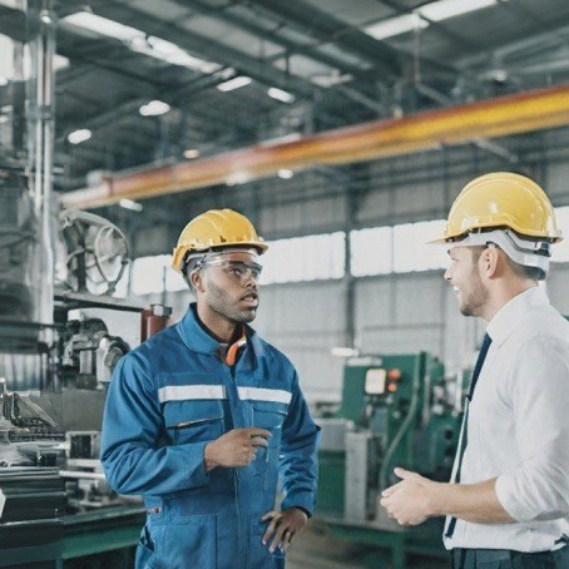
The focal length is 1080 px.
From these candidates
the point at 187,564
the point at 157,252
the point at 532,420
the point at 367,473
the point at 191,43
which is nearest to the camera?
the point at 532,420

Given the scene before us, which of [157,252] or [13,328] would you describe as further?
[157,252]

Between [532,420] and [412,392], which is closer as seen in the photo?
[532,420]

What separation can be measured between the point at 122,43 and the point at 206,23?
1.06 meters

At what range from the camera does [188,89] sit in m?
13.5

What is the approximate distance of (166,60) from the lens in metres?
13.0

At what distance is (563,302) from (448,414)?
18.8 ft

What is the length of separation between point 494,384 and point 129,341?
320 cm

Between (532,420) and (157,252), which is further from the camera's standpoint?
(157,252)

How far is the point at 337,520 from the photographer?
8908 mm

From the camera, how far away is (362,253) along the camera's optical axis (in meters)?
16.4

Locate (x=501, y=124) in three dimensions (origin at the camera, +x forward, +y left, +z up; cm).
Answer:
(910, -182, 133)

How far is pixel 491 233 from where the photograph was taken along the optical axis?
2.15m

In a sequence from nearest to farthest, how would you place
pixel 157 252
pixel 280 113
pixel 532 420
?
pixel 532 420, pixel 280 113, pixel 157 252

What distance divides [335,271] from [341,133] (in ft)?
21.6

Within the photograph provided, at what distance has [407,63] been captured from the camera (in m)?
12.8

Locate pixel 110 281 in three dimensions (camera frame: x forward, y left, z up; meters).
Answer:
(5.38, 0.85, 0.01)

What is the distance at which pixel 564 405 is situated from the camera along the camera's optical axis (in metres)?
1.91

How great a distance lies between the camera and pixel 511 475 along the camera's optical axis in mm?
1874

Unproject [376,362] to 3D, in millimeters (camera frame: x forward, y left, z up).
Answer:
(9710, -833, -709)

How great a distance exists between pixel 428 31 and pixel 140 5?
126 inches

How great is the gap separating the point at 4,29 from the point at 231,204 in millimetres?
7485

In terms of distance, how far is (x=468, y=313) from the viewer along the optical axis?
2.19m
